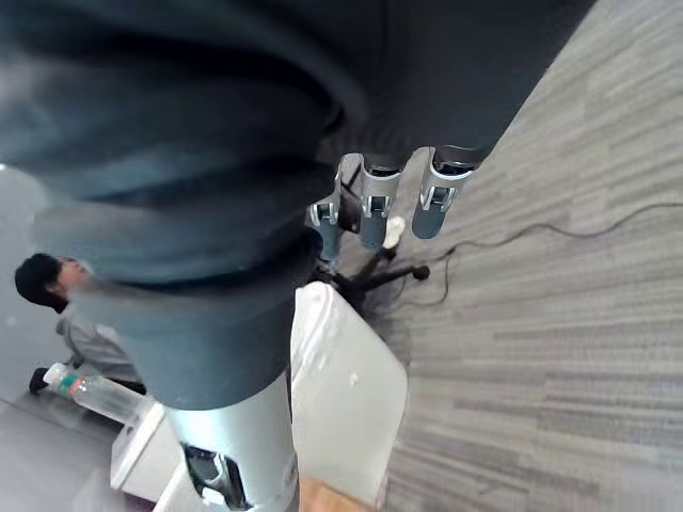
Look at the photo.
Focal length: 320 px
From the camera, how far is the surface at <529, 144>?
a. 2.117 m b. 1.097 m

b

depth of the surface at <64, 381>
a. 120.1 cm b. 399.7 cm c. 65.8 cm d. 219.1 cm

c

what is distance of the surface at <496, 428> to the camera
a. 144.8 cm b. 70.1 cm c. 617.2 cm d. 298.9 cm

b

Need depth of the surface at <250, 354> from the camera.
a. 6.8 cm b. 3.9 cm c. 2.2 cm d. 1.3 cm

a

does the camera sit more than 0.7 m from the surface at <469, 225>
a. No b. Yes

b

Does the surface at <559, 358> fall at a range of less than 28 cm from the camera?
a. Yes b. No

b

